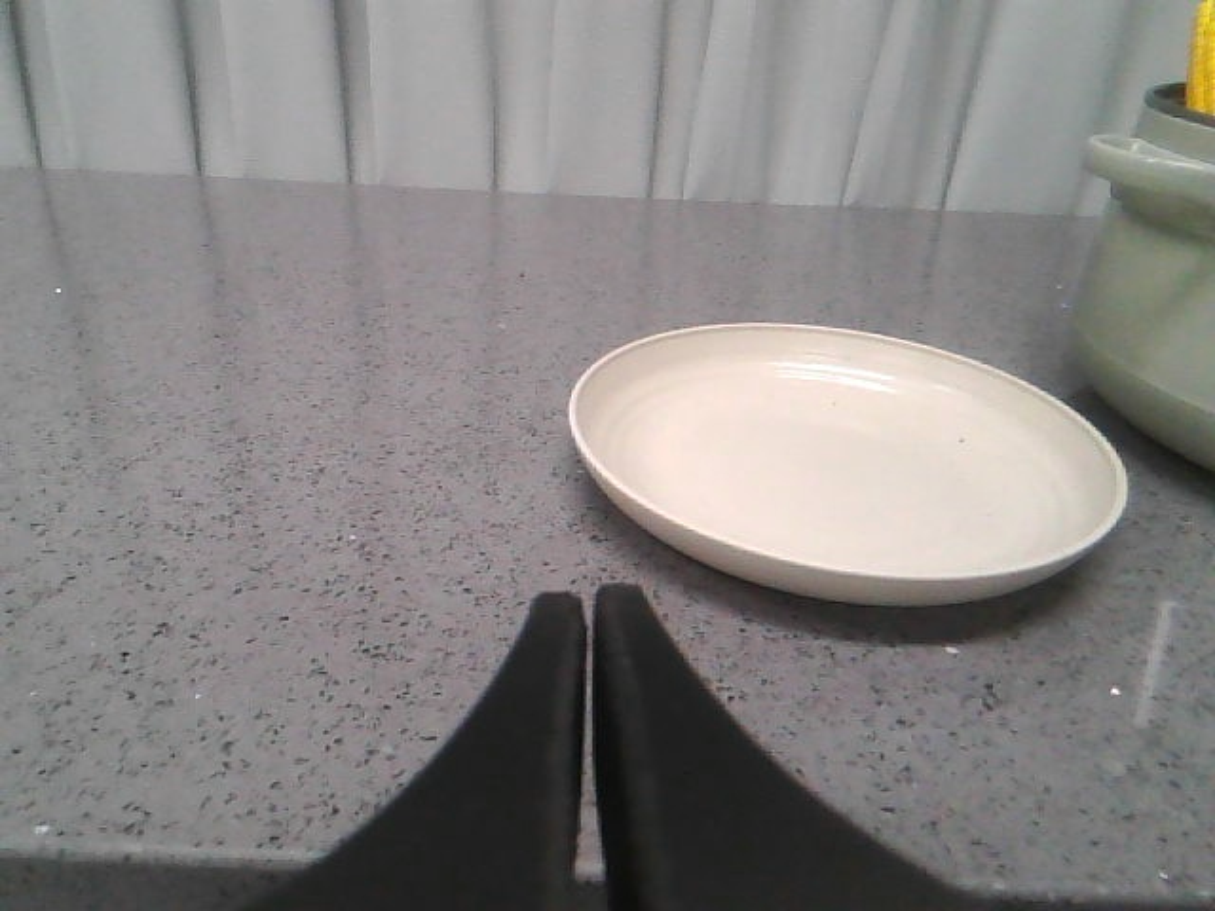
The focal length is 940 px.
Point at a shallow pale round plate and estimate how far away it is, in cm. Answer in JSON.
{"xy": [824, 464], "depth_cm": 36.6}
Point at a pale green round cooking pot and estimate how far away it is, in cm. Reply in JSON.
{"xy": [1145, 304], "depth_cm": 36.9}
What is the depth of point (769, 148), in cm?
77.5
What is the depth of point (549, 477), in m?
0.362
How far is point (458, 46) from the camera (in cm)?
73.6
